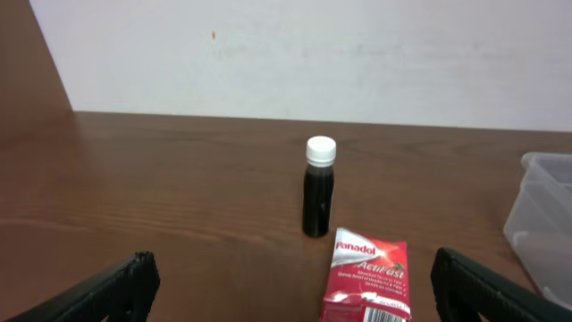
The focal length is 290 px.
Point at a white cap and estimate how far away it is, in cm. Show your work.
Position in the image: (320, 148)
Edges: (321, 136), (321, 166)
Size in the image = 166 - 136 = 30 px
True size ≈ 3.1 cm
Depth = focal length · true size / size in the image = 290 · 3.1 / 30 = 30.0 cm
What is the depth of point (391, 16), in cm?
51.1
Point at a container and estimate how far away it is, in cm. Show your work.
Position in the image: (539, 223)
Edges: (537, 153), (537, 285)
Size in the image = 285 - 153 = 132 px
True size ≈ 13.0 cm
Depth = focal length · true size / size in the image = 290 · 13.0 / 132 = 28.6 cm
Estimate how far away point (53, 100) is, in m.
0.624
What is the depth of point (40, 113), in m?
0.597
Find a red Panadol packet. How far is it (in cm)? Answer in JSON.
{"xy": [366, 298], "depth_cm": 23.1}
